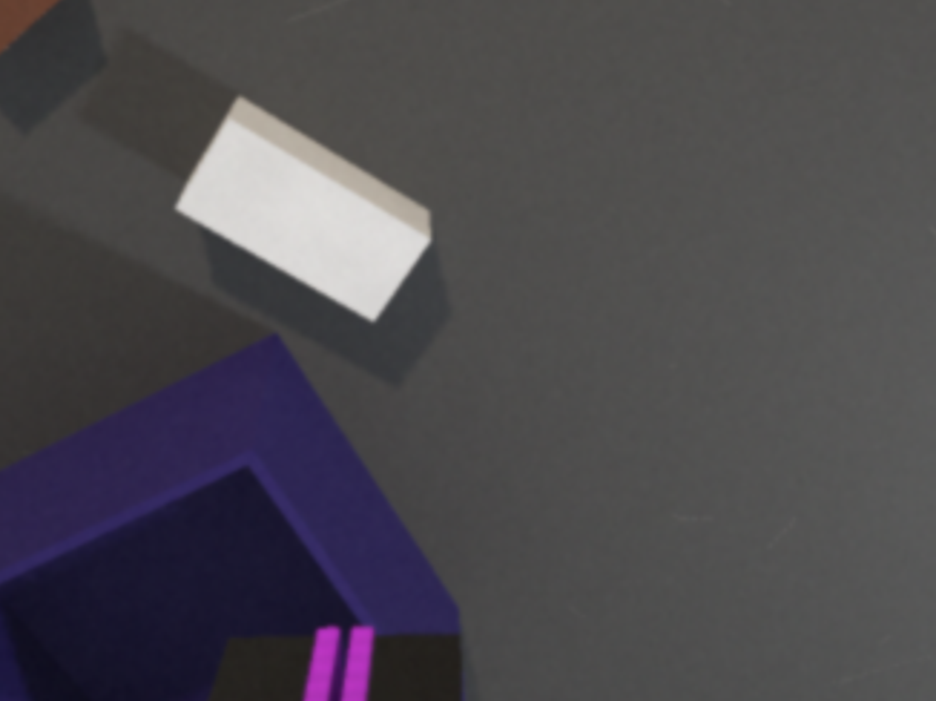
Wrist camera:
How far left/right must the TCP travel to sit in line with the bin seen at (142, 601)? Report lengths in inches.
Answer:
3.7 inches left
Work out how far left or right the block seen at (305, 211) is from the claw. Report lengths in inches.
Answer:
1.2 inches left
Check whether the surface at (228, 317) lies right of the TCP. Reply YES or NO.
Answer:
NO
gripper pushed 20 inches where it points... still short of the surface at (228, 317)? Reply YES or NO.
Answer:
NO
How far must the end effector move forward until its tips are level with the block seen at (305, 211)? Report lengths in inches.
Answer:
~9.1 inches
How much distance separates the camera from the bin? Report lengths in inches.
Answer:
~16.1 inches
